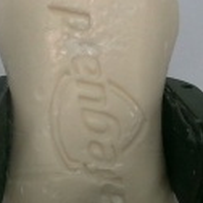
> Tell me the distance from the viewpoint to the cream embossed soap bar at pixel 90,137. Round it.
0.08 metres
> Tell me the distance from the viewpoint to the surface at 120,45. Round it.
0.08 metres
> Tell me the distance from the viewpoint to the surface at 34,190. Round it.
0.08 metres
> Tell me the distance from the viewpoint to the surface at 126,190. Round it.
0.08 metres
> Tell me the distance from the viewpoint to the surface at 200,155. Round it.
0.08 metres
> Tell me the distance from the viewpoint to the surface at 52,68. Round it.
0.08 metres
